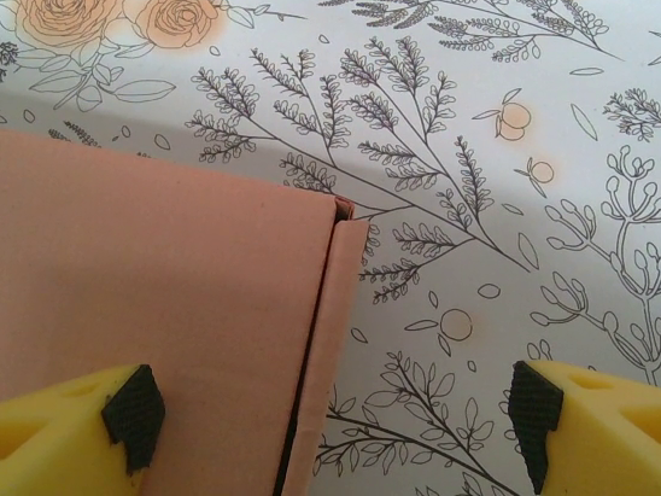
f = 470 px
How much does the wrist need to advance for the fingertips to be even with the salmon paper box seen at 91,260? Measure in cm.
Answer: 2.1 centimetres.
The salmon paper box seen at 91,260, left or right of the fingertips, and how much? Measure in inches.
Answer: 2.1 inches left.
